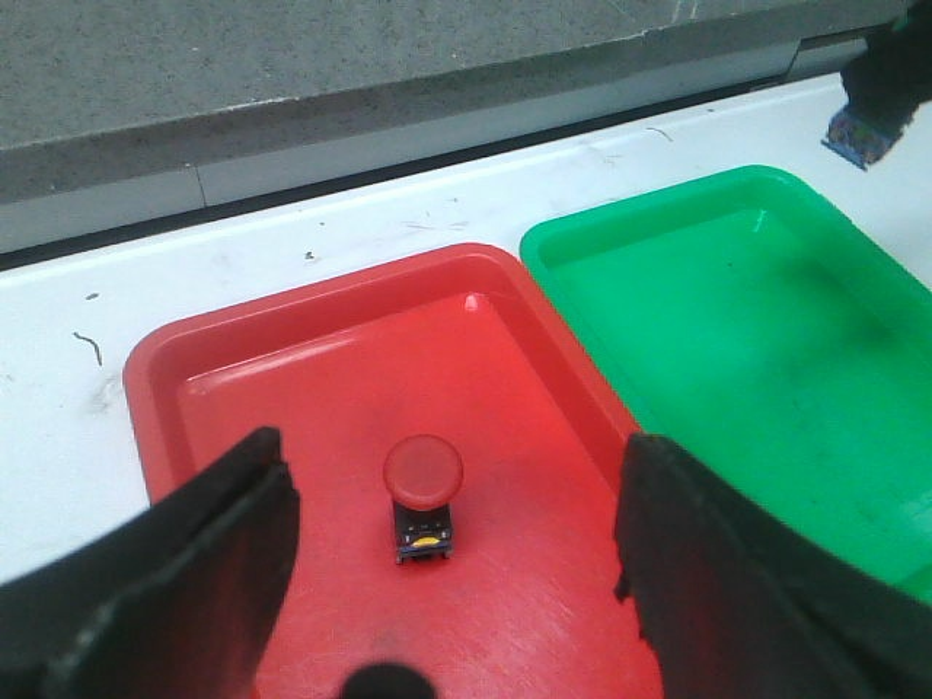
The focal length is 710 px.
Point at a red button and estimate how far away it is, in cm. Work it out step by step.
Pixel: (423, 472)
Edges: (385, 482), (461, 463)
Apparent size = √((461 − 385)² + (482 − 463)²) = 78 px
True size ≈ 3.7 cm
Depth = focal length × true size / apparent size = 710 × 3.7 / 78 = 33.7 cm
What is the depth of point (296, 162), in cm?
55.1
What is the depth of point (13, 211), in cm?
47.9
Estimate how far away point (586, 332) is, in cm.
46.6
